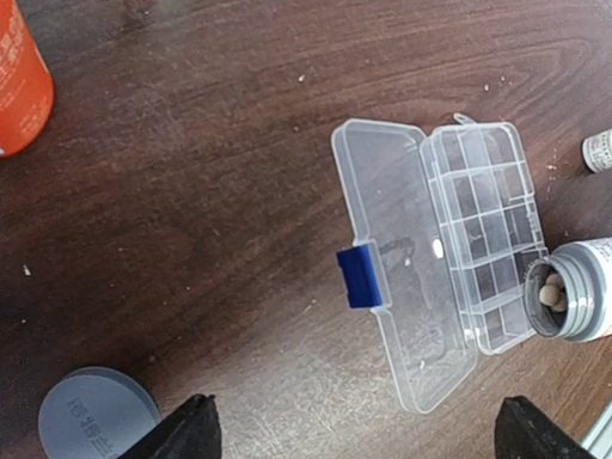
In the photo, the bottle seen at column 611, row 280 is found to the right of the gripper.
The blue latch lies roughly 7.3 centimetres from the fingertips.
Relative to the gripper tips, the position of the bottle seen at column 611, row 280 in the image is higher.
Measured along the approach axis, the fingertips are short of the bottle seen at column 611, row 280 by 7.4 centimetres.
